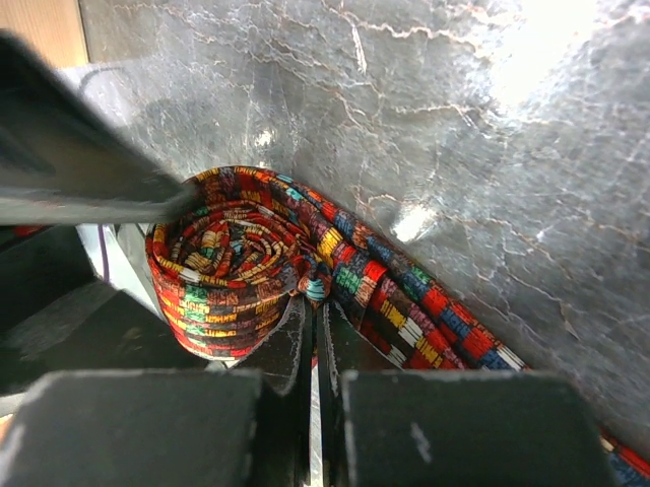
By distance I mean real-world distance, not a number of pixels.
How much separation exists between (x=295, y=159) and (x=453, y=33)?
0.070m

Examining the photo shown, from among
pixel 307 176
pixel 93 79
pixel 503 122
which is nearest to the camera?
pixel 503 122

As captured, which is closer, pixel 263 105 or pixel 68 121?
pixel 68 121

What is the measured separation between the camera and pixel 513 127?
76mm

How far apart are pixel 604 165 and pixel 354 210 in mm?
68

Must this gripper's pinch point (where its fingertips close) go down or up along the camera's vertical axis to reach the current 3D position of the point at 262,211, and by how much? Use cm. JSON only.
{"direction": "up", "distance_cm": 3.3}

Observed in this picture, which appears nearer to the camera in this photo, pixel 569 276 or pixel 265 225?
pixel 569 276

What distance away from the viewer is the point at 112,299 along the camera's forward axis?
0.624 ft

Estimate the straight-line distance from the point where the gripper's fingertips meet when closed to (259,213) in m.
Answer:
0.039

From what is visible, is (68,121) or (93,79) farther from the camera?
(93,79)

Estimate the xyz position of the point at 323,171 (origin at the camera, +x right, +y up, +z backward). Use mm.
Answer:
(0, 23, -127)

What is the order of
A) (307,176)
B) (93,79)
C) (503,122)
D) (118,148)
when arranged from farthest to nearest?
(93,79) → (307,176) → (118,148) → (503,122)

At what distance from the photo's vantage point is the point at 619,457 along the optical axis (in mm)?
83

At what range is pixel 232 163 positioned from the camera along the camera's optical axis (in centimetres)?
17.6

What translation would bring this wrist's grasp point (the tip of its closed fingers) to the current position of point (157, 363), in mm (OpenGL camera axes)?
(-69, -31, -21)

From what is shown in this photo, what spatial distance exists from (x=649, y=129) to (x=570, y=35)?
0.019m

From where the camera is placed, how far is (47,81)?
0.388ft

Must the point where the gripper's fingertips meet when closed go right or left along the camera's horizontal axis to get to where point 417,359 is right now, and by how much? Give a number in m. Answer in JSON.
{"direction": "right", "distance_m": 0.028}

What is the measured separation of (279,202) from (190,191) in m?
0.036

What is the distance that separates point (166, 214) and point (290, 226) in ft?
0.146

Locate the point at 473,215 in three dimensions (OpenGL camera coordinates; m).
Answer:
(0.035, 0.007, -0.091)

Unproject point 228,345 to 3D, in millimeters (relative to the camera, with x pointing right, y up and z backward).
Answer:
(-32, -34, -132)

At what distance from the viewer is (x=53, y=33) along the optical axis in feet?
0.861

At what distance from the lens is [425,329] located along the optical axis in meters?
0.106

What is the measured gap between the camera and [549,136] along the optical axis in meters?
0.072

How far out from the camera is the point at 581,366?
0.278 feet

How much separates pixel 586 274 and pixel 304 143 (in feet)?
0.287
